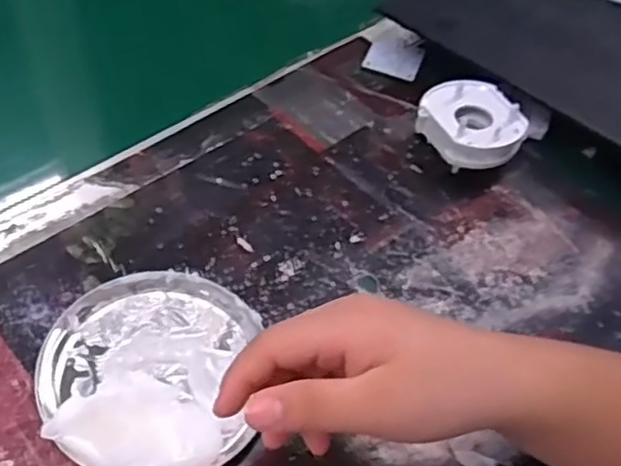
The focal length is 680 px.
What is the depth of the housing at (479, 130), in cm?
47.9
